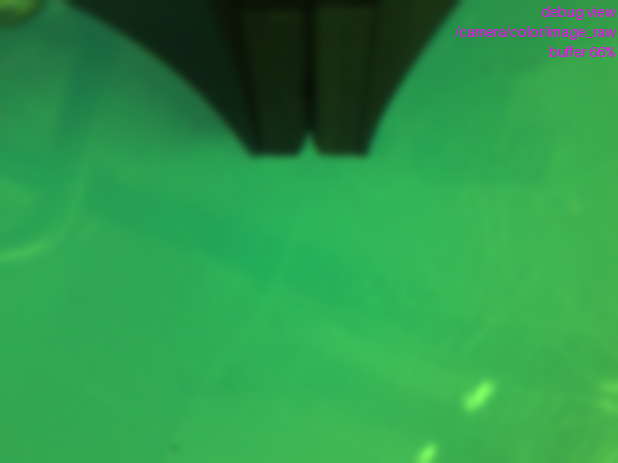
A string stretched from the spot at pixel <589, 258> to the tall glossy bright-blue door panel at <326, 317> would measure 0.08 metres.
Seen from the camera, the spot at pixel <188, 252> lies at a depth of 0.16 metres.
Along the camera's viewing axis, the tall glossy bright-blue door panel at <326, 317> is 0.15 metres out.
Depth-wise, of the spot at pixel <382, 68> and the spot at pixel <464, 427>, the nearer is the spot at pixel <382, 68>.
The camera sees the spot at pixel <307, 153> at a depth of 0.15 metres.
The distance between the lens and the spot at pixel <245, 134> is 0.10 metres.
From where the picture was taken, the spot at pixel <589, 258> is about 0.14 metres away.
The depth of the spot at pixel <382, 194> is 0.15 metres.
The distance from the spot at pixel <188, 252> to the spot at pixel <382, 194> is 0.06 metres.
